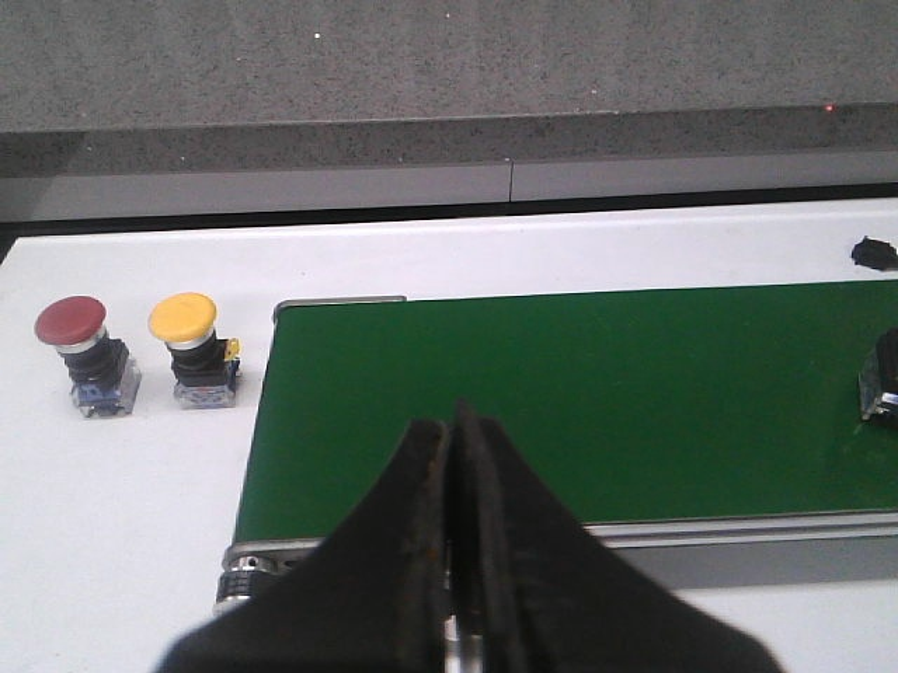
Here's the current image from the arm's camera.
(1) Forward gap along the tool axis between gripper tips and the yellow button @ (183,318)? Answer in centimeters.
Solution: 27.8 centimeters
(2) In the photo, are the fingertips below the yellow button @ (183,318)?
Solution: yes
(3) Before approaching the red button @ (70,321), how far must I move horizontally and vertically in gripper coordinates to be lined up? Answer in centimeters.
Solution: left by 21.3 centimeters and down by 7.5 centimeters
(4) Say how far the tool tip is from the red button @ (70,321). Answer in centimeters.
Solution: 35.7 centimeters
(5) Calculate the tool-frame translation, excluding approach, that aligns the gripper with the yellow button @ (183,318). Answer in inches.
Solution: left by 5.9 inches and down by 2.9 inches
